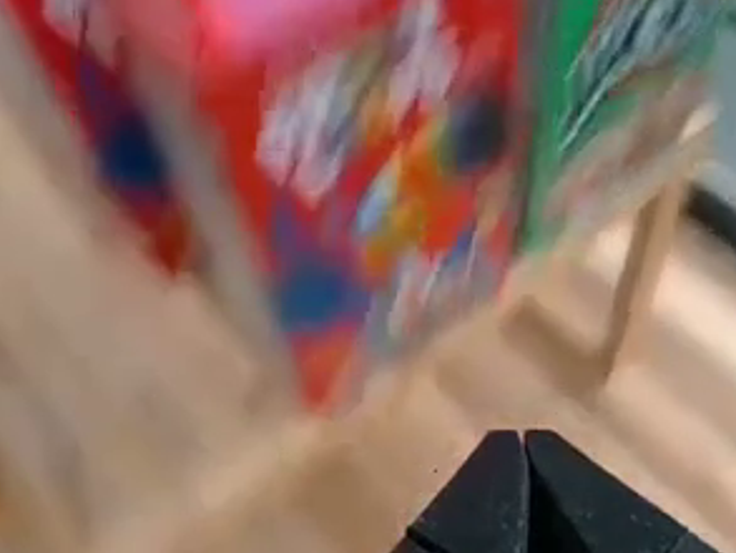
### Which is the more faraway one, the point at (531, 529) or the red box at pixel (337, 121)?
The red box at pixel (337, 121)

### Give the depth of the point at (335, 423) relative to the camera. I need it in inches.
About 9 inches

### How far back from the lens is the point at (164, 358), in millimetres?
About 247 millimetres

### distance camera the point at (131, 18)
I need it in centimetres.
About 15 centimetres

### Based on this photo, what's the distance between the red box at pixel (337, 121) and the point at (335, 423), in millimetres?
About 101 millimetres

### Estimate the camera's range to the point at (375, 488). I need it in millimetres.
About 393 millimetres

